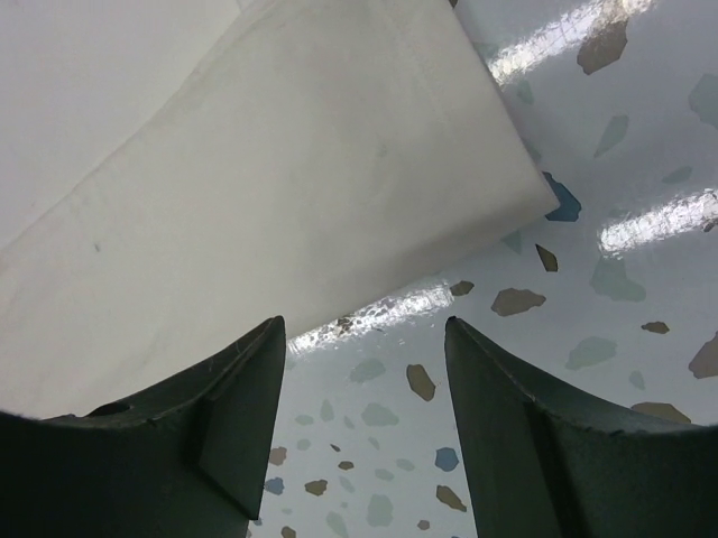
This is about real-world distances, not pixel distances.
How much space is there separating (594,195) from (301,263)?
12.7 centimetres

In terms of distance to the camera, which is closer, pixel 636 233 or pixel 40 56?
pixel 636 233

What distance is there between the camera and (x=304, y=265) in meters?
0.210

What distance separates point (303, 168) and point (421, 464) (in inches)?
6.27

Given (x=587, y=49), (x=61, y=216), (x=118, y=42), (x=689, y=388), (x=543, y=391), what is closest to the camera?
(x=543, y=391)

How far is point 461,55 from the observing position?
155 mm

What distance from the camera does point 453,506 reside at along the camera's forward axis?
0.230 m

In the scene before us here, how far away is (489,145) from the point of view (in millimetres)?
162

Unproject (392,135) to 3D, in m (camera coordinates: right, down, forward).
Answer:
(0.009, -0.056, 0.174)

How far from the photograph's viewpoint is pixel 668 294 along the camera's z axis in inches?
6.23

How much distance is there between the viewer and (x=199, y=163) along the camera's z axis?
0.211 metres

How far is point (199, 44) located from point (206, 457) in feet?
0.587

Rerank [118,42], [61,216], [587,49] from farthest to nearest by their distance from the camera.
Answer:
[61,216]
[118,42]
[587,49]

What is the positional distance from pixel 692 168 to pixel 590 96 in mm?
41

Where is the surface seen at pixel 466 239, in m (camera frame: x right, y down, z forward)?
(0.040, -0.015, 0.178)

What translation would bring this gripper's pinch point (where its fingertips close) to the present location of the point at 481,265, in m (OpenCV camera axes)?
(0.048, -0.022, 0.030)

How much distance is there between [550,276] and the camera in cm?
17.1

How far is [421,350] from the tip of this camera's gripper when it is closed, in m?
0.063

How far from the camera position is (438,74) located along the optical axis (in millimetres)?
160

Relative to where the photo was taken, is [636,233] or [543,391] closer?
[543,391]

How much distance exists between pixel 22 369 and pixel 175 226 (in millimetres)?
220

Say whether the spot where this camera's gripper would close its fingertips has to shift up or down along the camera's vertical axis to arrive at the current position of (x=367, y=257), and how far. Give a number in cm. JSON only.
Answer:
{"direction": "up", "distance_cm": 2.6}

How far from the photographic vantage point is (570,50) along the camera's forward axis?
14.3 centimetres

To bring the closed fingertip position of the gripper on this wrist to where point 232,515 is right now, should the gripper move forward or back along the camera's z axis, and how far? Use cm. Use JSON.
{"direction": "back", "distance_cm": 5.7}

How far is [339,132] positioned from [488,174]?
0.063m

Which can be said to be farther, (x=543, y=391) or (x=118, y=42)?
(x=118, y=42)

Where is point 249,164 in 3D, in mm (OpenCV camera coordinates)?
(-54, -51, 201)
